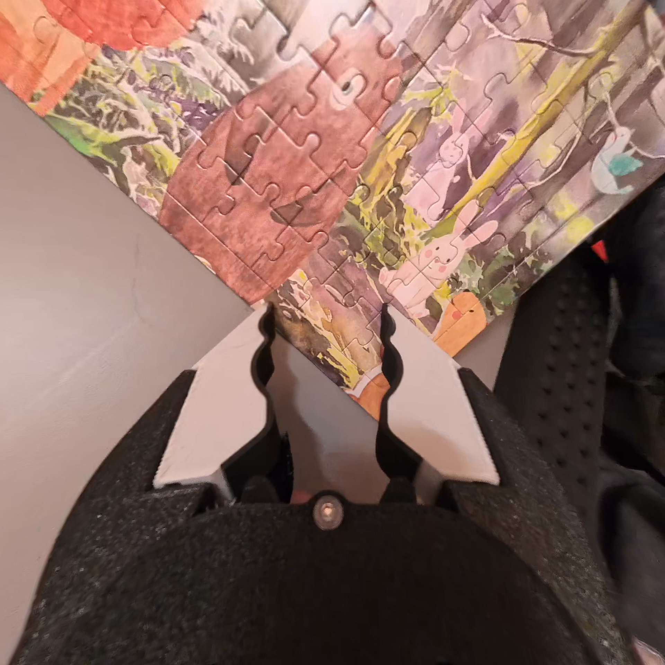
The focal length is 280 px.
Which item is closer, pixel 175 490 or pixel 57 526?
pixel 175 490

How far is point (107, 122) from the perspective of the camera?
13.3cm

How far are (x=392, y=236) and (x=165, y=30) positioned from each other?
0.130m

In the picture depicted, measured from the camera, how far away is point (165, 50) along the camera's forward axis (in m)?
0.121

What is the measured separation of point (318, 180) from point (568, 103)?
10.7 centimetres

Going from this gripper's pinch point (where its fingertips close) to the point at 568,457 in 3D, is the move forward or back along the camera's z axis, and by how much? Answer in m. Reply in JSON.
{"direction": "forward", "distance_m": 0.046}

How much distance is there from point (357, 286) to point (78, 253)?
132mm

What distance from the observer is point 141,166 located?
0.451ft

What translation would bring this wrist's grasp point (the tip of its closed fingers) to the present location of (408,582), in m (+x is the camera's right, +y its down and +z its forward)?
(0.012, 0.053, -0.109)

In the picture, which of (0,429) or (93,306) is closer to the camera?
(0,429)

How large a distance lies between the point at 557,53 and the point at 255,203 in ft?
0.446

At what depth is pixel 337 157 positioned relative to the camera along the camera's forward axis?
12.6 cm

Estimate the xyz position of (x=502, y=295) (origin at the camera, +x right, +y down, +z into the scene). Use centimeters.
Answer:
(9.0, -2.0, 14.8)

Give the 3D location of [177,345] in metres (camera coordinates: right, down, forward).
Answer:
(-0.075, 0.006, 0.135)

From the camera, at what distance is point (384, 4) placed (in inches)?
4.20

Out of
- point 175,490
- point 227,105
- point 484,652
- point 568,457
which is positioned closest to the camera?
point 484,652

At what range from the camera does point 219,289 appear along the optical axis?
0.493 ft

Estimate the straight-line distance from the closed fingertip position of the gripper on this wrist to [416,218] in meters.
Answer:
0.060

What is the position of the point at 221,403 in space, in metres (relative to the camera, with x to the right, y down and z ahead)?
(-0.031, 0.020, 0.079)

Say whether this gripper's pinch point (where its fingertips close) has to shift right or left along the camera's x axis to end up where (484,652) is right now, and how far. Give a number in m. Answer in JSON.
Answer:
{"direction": "right", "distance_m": 0.020}

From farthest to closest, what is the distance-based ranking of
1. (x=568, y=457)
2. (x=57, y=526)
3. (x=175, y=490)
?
(x=568, y=457)
(x=57, y=526)
(x=175, y=490)

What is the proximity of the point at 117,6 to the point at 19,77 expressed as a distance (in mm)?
62

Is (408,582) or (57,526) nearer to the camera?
(408,582)

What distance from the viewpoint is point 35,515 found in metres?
0.101

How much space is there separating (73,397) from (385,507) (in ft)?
0.432

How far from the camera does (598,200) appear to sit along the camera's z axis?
0.131 meters

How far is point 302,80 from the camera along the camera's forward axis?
11.7cm
